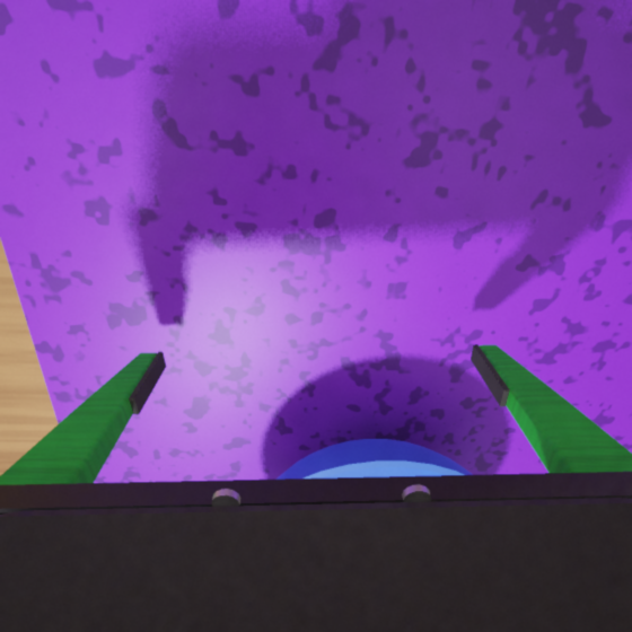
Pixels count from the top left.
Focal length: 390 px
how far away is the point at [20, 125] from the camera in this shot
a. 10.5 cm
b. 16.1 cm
a

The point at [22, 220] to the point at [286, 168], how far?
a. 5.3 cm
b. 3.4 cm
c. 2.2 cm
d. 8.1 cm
d

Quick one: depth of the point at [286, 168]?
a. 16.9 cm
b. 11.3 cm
b

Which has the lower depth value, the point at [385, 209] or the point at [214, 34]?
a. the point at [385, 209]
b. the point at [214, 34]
b

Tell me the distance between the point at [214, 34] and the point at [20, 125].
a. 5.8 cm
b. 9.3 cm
a

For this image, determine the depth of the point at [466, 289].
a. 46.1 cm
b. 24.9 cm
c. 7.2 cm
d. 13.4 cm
d

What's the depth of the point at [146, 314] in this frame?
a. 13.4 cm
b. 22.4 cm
a

